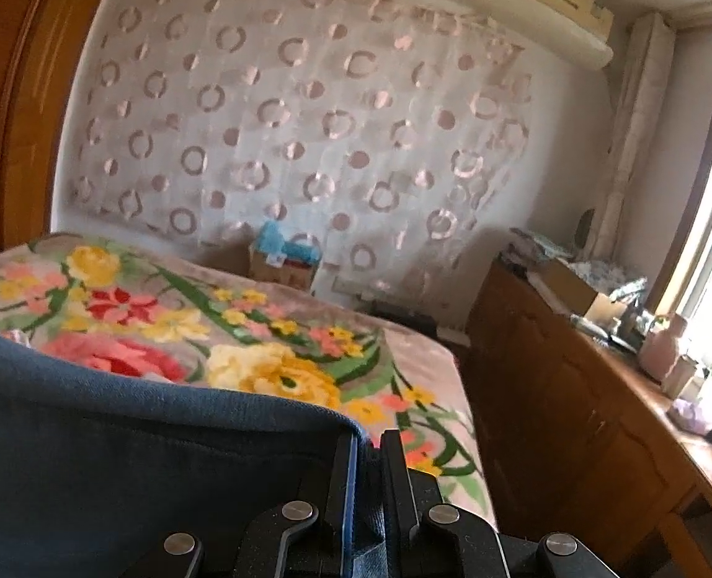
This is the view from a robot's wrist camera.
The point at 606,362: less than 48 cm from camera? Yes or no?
No
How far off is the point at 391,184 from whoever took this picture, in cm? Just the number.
175.2
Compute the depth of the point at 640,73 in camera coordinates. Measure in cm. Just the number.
123.3
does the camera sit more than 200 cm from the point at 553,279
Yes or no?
No
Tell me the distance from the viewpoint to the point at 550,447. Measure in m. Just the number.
1.091
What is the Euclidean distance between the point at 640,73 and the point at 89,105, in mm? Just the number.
2748
